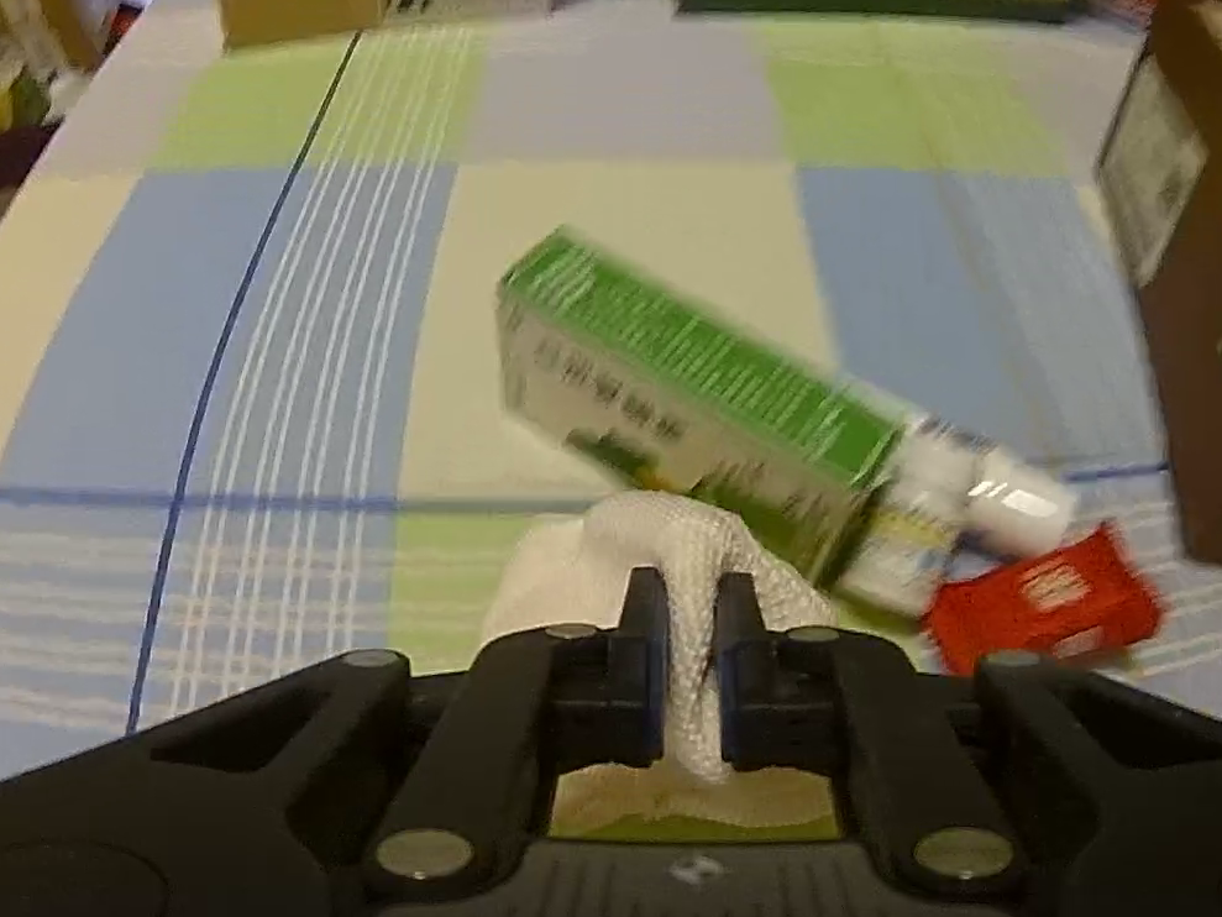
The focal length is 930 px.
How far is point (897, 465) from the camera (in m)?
0.25
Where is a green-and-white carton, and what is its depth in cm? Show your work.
Location: (643, 380)
Endpoints: (498, 298), (863, 505)
Size in the image = sqrt((863 - 498)^2 + (505 - 298)^2) = 420 px
True size ≈ 11.3 cm
Distance from the camera = focal length * true size / size in the image = 930 * 11.3 / 420 = 25.0 cm
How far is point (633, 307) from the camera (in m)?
0.25
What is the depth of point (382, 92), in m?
0.41
